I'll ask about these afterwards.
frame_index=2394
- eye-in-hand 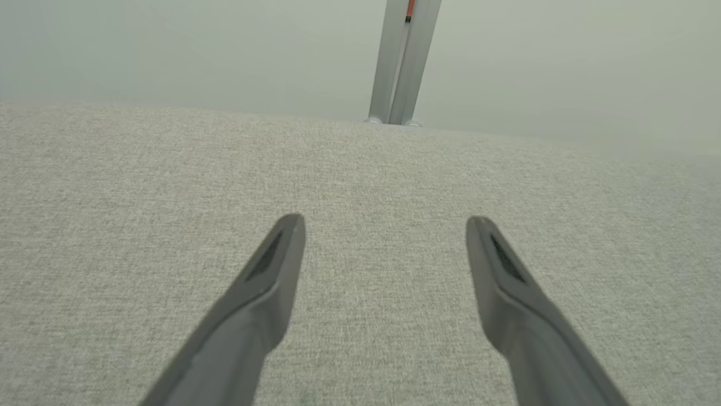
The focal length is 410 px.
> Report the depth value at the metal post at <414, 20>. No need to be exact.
0.60 m
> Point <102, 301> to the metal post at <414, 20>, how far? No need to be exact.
0.56 m
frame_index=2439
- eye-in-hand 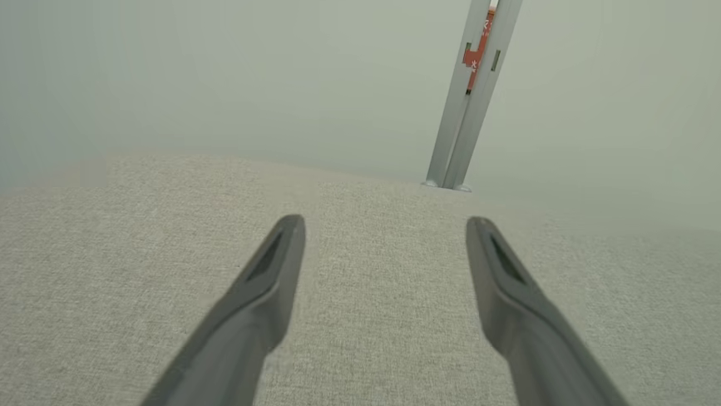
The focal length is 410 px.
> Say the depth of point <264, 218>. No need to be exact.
0.35 m
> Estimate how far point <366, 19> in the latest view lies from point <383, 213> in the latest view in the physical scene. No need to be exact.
0.42 m
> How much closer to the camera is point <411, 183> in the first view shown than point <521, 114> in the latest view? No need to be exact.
0.47 m
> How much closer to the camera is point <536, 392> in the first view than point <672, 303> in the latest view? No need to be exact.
0.27 m
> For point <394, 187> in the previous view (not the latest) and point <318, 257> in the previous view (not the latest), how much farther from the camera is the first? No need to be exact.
0.06 m
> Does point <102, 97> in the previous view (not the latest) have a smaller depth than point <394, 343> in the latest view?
nope
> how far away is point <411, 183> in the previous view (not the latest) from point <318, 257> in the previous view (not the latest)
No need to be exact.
0.10 m
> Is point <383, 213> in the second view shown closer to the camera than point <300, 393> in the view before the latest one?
nope
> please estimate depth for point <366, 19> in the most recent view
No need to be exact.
0.66 m
